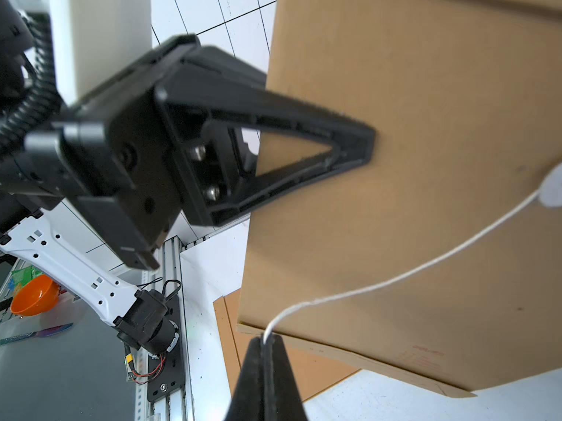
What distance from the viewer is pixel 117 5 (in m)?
0.08

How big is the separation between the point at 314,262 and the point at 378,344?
0.12 m

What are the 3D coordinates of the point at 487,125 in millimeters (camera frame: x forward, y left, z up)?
(88, -69, 27)

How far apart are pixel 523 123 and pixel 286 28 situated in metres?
0.08

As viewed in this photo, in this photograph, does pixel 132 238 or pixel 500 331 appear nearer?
pixel 132 238

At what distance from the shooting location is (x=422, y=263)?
14.1cm

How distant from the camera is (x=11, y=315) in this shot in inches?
26.27

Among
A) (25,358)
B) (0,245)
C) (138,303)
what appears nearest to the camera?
(0,245)

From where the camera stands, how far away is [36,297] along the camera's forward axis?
0.63 meters

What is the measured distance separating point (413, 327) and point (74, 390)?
65.3cm

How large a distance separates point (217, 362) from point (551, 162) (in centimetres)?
51.5

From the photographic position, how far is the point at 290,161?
111mm

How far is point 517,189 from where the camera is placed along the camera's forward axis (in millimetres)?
103

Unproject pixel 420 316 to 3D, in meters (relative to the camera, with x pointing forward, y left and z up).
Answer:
(0.180, -0.096, -0.069)

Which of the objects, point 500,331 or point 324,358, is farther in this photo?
point 324,358

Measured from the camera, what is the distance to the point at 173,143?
9.0 centimetres

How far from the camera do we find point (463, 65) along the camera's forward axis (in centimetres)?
7.7

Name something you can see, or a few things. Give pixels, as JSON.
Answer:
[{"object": "white string", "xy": [417, 270]}]
